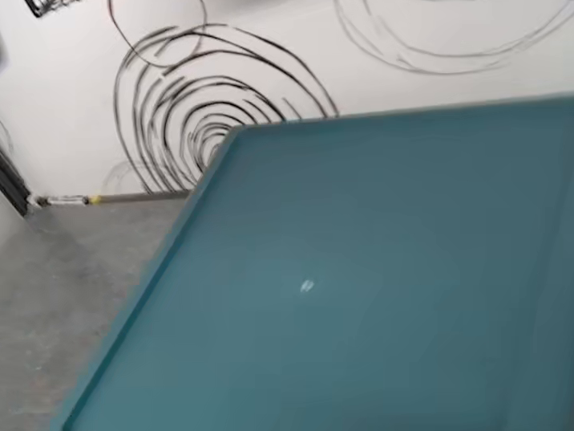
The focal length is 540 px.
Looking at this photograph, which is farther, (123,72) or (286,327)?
(123,72)

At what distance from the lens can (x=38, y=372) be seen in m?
0.586

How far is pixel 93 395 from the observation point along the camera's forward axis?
229mm

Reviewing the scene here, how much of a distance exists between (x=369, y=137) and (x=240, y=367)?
12.4 cm

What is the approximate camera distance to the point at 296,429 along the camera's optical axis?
7.34 inches

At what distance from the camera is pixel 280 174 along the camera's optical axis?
28.7 cm

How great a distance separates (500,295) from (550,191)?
0.046 meters

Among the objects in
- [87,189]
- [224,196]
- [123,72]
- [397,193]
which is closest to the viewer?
[397,193]

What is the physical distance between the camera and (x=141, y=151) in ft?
2.491

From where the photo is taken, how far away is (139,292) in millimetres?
262

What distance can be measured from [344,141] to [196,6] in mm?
382

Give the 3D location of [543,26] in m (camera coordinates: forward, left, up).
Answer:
(0.521, -0.196, 0.136)

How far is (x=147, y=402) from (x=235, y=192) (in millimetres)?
118

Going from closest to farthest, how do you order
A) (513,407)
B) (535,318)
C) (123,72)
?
(513,407), (535,318), (123,72)

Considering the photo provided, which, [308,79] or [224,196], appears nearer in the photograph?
[224,196]

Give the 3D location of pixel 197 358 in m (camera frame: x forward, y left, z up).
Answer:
(0.224, 0.039, -0.057)

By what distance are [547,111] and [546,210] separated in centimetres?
4.9

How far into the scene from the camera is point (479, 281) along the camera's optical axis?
8.12 inches

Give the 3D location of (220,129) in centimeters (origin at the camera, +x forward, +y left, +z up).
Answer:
(69.1, 8.9, 9.7)

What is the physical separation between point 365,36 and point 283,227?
35.4cm

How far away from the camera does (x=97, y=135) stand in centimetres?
77.0

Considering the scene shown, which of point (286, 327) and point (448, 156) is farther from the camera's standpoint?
point (448, 156)

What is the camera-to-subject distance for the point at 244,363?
214mm
